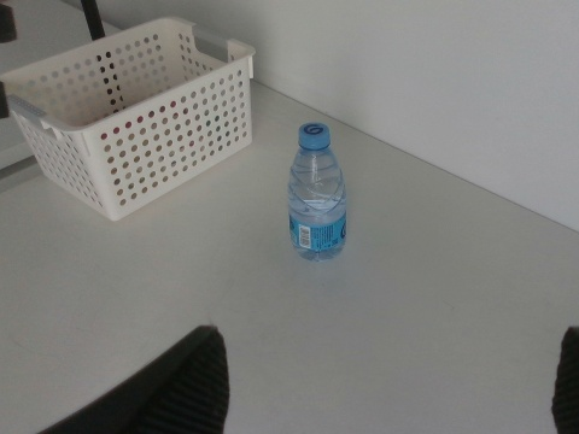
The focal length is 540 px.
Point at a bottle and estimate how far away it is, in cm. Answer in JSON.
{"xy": [315, 185], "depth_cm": 56.8}
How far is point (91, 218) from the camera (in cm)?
68.4
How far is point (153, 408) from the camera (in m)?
0.083
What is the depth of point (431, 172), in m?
0.774
